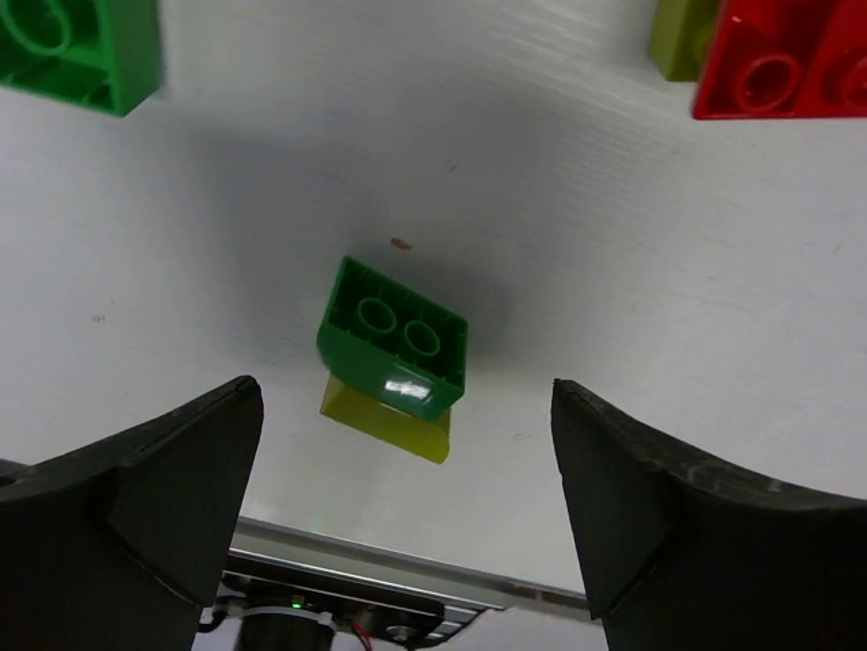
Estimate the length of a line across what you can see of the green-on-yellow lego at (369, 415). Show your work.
Physical size ≈ 4.3 cm
Edges: (323, 402), (448, 437)
Size in the image = sqrt((448 - 323)^2 + (437 - 402)^2) = 130 px
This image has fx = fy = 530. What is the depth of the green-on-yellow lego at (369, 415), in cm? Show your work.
Depth = focal length * physical size / size in the image = 530 * 4.3 / 130 = 17.5 cm
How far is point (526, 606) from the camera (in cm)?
34.9
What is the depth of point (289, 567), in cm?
33.7
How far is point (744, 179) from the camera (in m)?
0.139
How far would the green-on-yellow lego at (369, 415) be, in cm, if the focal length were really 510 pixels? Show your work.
Depth = focal length * physical size / size in the image = 510 * 4.3 / 130 = 16.9 cm
